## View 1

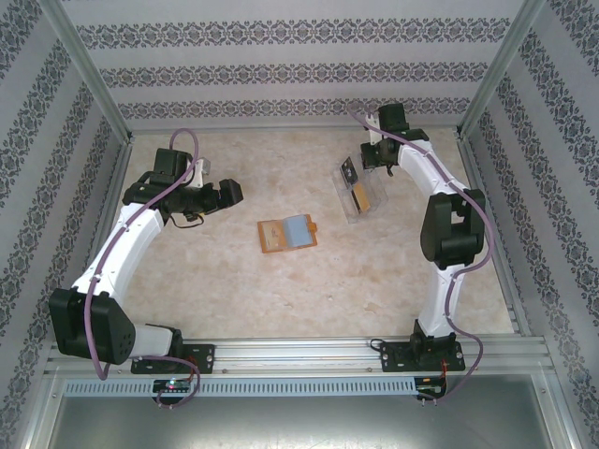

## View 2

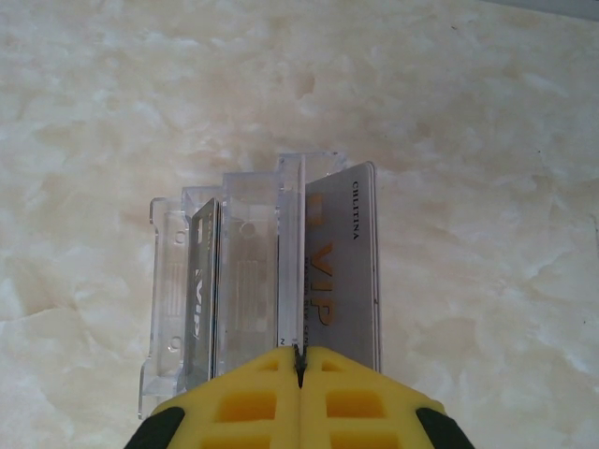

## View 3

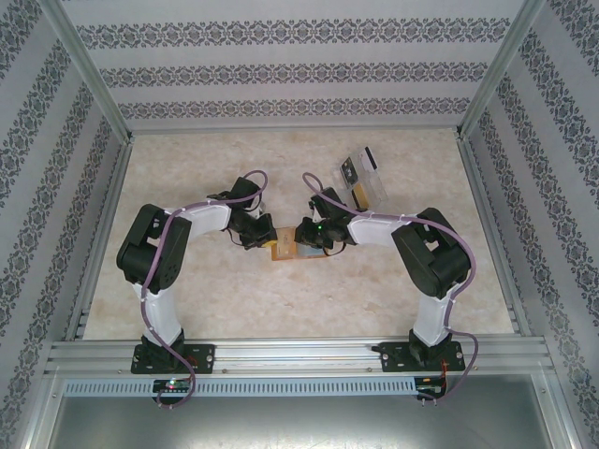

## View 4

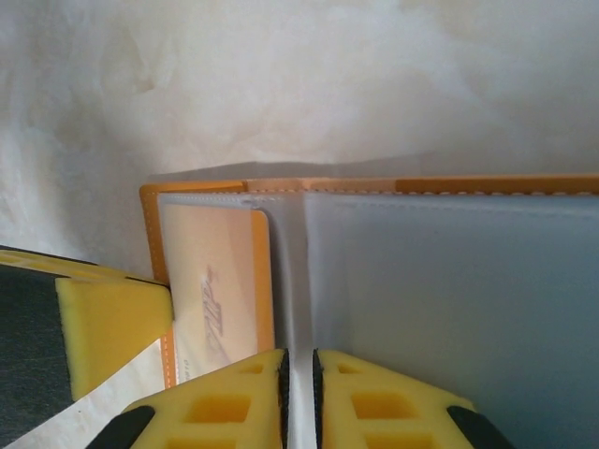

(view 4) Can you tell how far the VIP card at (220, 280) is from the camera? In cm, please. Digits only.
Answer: 10.8
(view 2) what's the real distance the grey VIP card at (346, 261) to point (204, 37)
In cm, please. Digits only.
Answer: 19.5
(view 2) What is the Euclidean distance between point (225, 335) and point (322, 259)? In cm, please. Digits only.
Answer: 4.7
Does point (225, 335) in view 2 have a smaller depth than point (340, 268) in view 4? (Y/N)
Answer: N
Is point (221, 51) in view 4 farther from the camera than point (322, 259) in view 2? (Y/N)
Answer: N
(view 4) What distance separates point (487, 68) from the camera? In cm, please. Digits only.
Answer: 6.7
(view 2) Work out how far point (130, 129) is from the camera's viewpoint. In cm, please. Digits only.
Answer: 23.3
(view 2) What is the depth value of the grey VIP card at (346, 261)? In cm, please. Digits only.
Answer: 12.7
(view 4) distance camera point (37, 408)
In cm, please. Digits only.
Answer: 9.9
